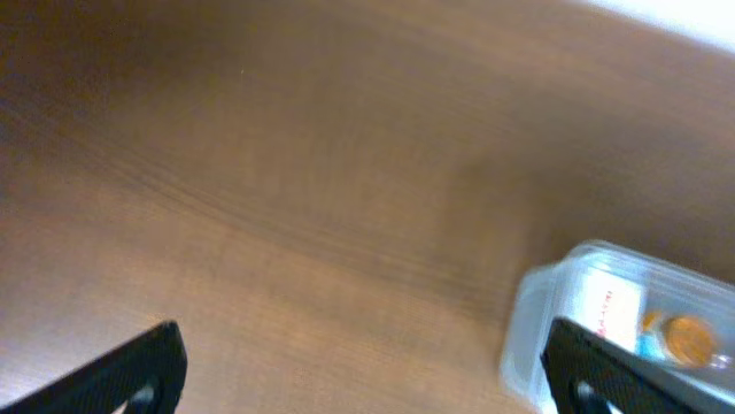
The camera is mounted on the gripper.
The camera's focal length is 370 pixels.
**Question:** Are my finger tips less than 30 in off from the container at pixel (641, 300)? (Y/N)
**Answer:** Y.

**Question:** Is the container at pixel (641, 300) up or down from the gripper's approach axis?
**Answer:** Down.

